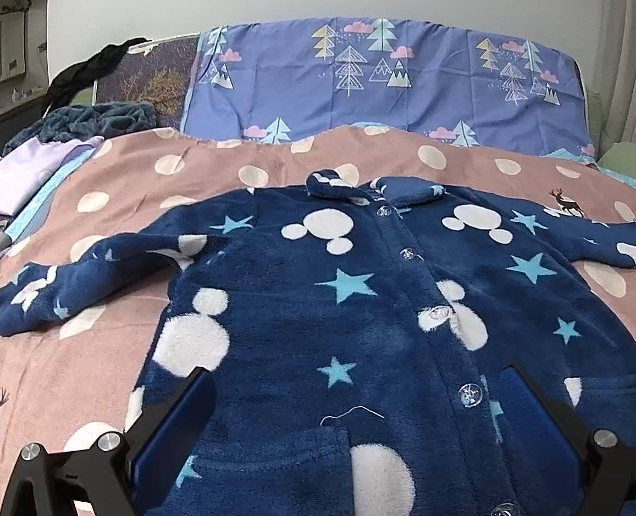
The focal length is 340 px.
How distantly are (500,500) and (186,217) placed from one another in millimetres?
411

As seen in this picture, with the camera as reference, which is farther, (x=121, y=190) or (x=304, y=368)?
(x=121, y=190)

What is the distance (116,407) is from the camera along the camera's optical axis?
20.6cm

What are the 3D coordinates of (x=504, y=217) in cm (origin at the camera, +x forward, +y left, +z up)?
(38.3, -23.7, 5.4)

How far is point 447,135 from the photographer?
98.8 cm

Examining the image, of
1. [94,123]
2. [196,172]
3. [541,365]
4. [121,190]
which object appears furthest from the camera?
[94,123]

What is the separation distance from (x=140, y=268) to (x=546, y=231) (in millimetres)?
467

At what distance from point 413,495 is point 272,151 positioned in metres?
0.798

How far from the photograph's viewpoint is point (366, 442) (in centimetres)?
17.6

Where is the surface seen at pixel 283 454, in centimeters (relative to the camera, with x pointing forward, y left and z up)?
(16.9, 2.2, -11.1)

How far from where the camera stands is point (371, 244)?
1.150 ft

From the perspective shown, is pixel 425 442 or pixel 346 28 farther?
pixel 346 28

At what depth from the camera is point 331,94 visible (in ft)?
3.306

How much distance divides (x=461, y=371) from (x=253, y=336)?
0.505ft

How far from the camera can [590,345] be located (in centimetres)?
21.1

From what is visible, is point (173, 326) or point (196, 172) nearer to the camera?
point (173, 326)

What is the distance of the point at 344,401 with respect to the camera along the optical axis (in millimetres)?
202

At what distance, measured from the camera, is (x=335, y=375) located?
22.0cm

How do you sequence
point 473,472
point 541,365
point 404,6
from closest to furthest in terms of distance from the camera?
point 473,472
point 541,365
point 404,6

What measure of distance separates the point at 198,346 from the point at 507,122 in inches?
45.82

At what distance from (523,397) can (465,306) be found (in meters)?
0.198

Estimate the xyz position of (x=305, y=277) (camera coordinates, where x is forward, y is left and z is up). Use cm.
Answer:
(30.8, 1.1, -1.8)

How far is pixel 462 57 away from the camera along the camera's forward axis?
0.960m
